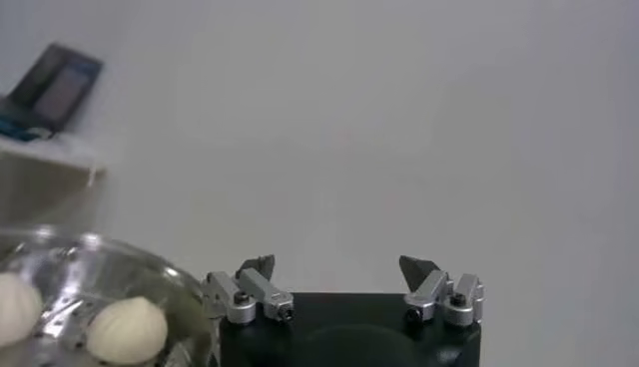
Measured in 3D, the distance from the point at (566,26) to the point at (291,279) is 56.1 cm.
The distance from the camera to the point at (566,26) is 47.2 cm.
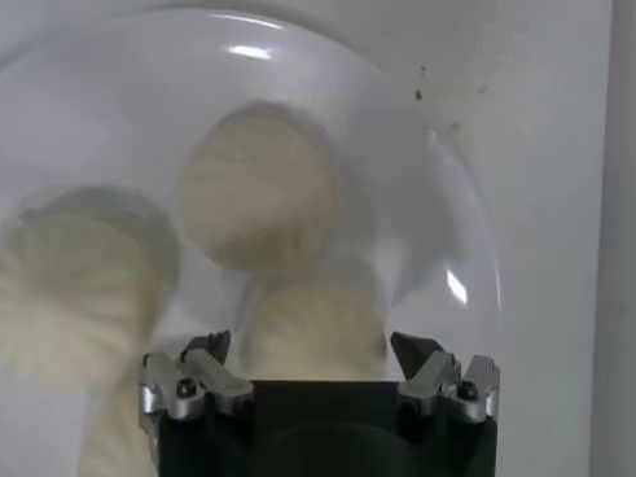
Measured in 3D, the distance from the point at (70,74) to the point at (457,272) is 23.8 cm.
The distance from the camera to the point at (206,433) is 13.4 cm.
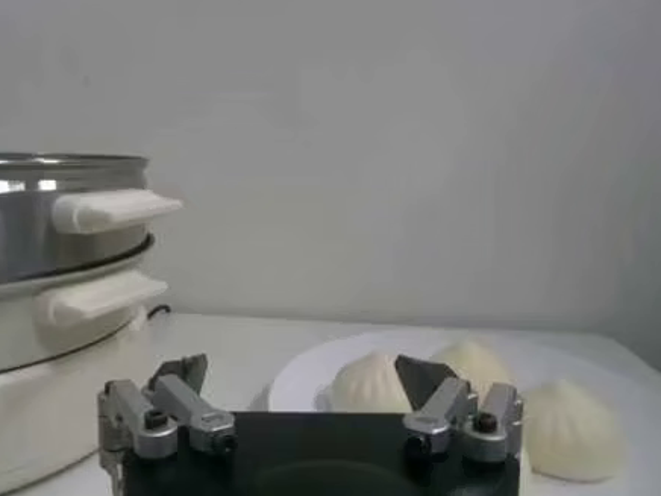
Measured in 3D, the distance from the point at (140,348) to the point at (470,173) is 45.0 cm.
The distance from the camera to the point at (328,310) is 68.4 cm.
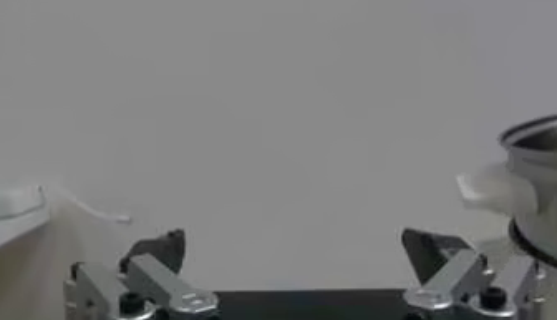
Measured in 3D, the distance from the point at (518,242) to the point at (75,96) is 52.4 cm.
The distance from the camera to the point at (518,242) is 39.2 cm.
